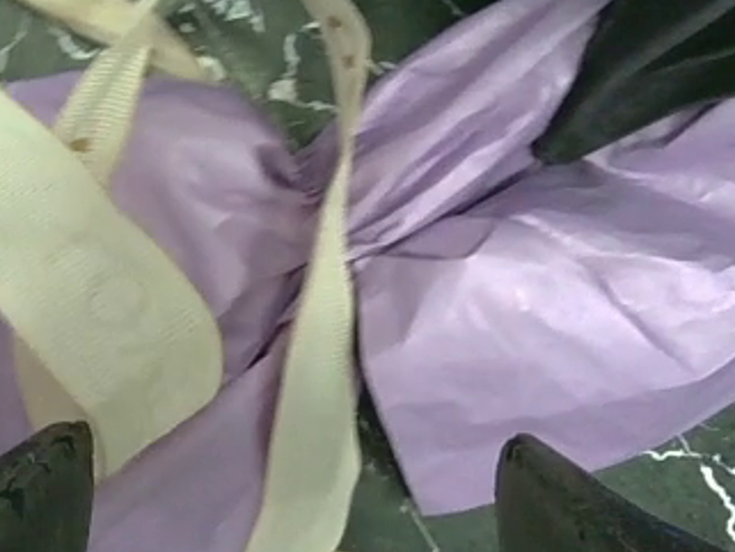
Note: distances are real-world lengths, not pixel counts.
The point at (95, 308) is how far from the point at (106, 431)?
That's roughly 21 mm.

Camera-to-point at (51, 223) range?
That's 158 mm.

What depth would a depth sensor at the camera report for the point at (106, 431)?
Depth: 161 mm.

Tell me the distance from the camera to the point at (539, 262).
Estimated at 185 mm.

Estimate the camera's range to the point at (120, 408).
About 162 mm from the camera.

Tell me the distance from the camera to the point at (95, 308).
It's 159 mm away.

